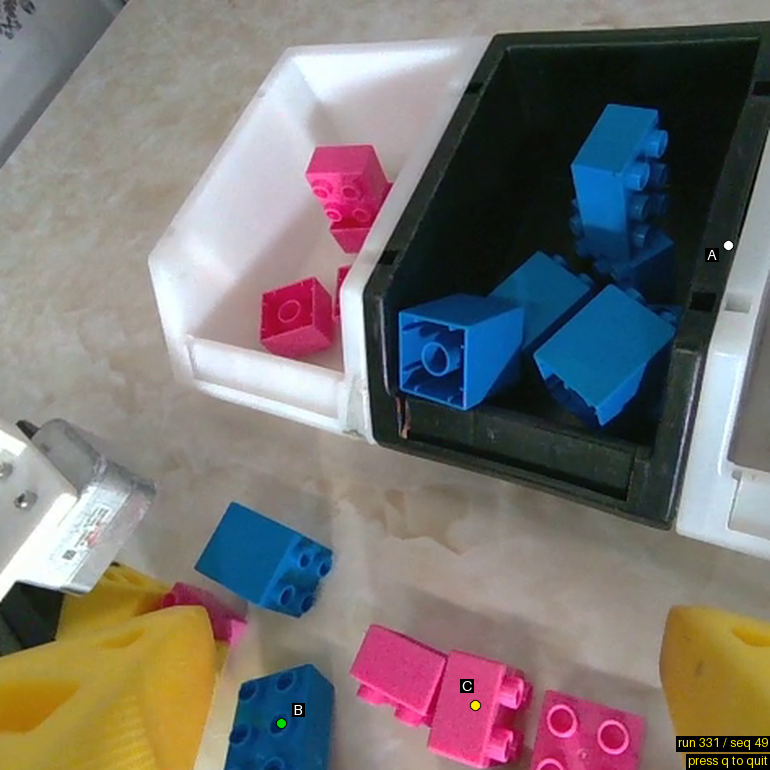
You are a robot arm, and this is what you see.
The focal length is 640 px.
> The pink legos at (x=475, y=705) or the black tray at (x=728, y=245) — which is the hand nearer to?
pink legos
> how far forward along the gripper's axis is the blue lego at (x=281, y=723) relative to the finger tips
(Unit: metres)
0.086
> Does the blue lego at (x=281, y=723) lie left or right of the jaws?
left
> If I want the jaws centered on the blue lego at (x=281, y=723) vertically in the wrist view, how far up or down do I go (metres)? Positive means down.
+0.132
